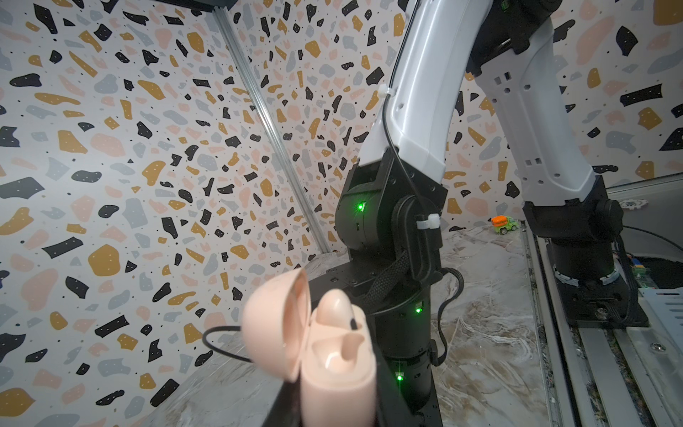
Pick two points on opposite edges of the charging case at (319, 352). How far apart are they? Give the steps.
Actual size ~ 3.2 cm
Edge pixels: (285, 380), (365, 316)
Apparent size = sqrt((365 - 285)**2 + (380 - 316)**2) = 102 px
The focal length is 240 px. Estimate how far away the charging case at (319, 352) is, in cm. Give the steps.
Distance from the camera = focal length * actual size / apparent size = 240 * 3.2 / 102 = 7.5 cm
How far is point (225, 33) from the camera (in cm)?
87.2
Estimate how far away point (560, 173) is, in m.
0.291
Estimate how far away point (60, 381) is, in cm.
46.6
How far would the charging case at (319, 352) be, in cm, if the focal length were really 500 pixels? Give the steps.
Distance from the camera = focal length * actual size / apparent size = 500 * 3.2 / 102 = 15.7 cm
